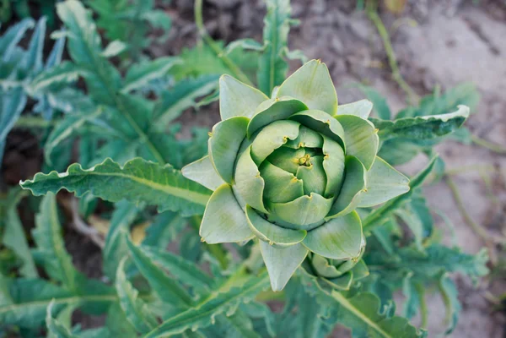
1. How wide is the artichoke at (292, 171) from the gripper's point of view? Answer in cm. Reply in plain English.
About 11.1 cm.
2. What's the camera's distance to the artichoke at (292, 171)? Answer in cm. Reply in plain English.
32.0 cm, roughly.
